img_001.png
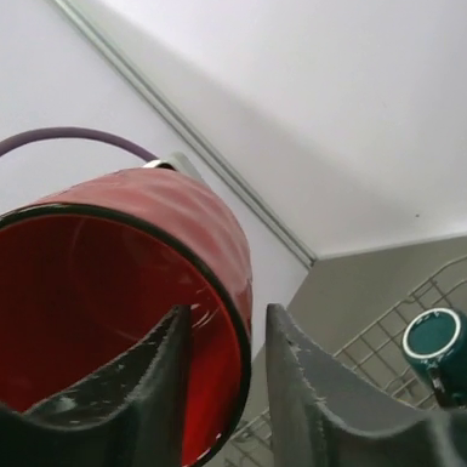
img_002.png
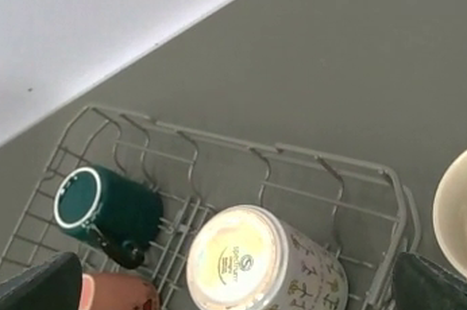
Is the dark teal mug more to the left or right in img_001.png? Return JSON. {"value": "right"}
